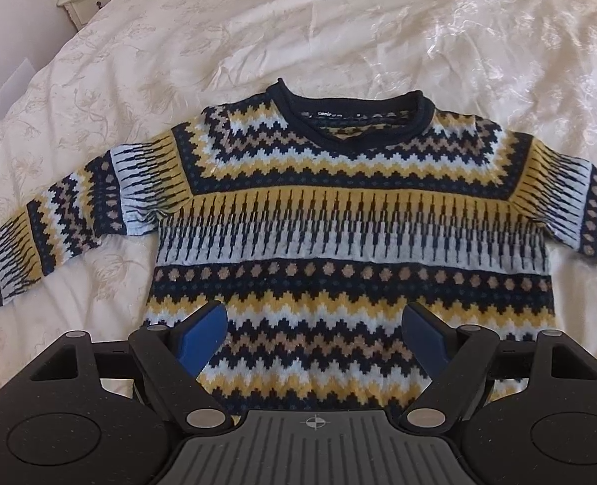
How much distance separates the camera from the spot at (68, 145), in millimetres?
473

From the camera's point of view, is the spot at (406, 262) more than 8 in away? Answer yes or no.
Yes.

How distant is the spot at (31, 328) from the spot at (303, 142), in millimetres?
393

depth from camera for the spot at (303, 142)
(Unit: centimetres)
41.8

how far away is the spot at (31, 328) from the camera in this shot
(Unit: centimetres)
34.7

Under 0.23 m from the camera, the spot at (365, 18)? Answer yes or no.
No.

